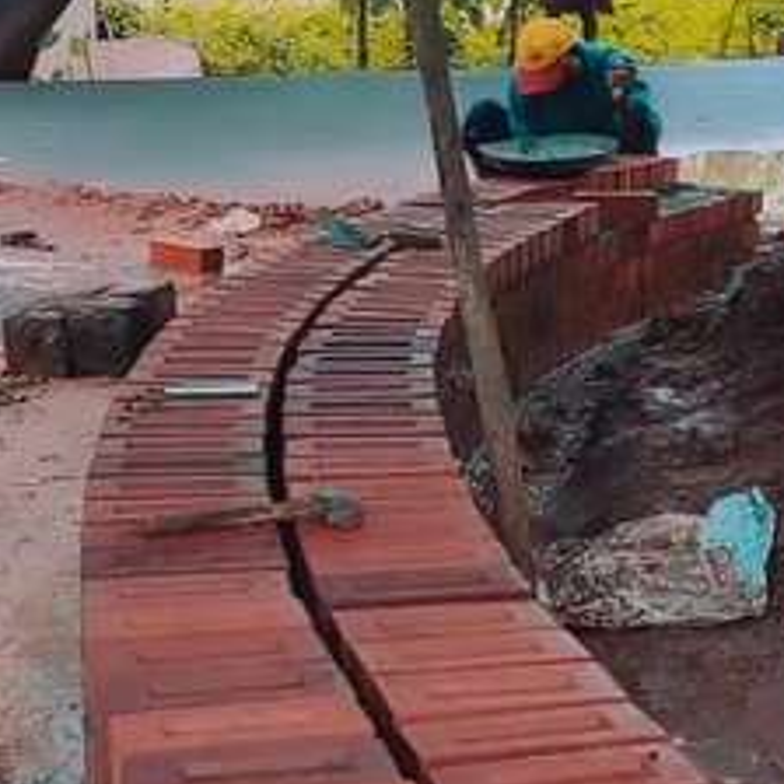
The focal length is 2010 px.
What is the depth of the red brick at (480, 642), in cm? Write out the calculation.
Edges: (350, 644), (569, 633)
Actual size ~ 26.3 cm
Apparent size = sqrt((569 - 350)**2 + (644 - 633)**2) = 219 px
Depth = focal length * actual size / apparent size = 2010 * 26.3 / 219 = 241.4 cm
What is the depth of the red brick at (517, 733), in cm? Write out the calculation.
Edges: (405, 736), (641, 710)
Actual size ~ 25.3 cm
Apparent size = sqrt((641 - 405)**2 + (736 - 710)**2) = 237 px
Depth = focal length * actual size / apparent size = 2010 * 25.3 / 237 = 214.6 cm
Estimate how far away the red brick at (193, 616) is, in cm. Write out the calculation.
Edges: (82, 629), (305, 620)
Actual size ~ 27.5 cm
Apparent size = sqrt((305 - 82)**2 + (629 - 620)**2) = 223 px
Depth = focal length * actual size / apparent size = 2010 * 27.5 / 223 = 247.9 cm
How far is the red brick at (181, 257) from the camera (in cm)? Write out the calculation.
Edges: (147, 251), (224, 263)
Actual size ~ 29.5 cm
Apparent size = sqrt((224 - 147)**2 + (263 - 251)**2) = 78 px
Depth = focal length * actual size / apparent size = 2010 * 29.5 / 78 = 760.2 cm
